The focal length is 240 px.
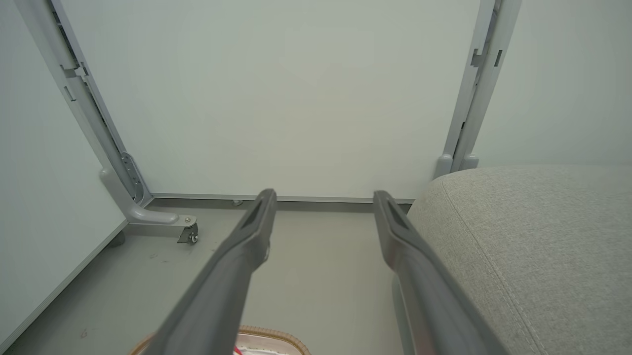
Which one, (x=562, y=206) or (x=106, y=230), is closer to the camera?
(x=562, y=206)

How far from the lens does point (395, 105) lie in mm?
604

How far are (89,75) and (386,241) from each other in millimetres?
869

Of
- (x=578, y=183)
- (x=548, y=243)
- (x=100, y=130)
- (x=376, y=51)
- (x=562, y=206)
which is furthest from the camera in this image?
(x=100, y=130)

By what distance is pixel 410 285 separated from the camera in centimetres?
7.1

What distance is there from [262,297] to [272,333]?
22.0cm

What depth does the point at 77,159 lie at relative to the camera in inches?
22.16

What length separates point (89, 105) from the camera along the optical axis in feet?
2.068

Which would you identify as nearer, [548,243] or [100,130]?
[548,243]

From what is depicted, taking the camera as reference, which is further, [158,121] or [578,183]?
[158,121]

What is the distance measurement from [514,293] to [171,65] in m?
0.772

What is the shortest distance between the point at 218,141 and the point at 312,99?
302 mm

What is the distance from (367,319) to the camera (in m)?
0.526

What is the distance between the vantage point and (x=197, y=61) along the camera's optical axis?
58.5cm

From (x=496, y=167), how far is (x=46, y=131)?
0.897 m

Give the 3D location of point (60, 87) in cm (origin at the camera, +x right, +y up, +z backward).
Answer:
(-57.8, 20.4, -51.9)

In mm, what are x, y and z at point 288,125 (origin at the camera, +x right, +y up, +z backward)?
(-73, 139, -656)

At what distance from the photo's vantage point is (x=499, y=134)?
617 millimetres

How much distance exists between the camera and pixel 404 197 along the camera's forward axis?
0.748 m

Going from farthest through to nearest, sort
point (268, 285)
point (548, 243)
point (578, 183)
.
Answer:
1. point (268, 285)
2. point (578, 183)
3. point (548, 243)

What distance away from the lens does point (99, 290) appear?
1.999 feet

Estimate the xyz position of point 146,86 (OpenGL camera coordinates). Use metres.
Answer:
(-0.448, 0.240, -0.627)

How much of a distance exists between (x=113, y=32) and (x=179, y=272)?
629 mm
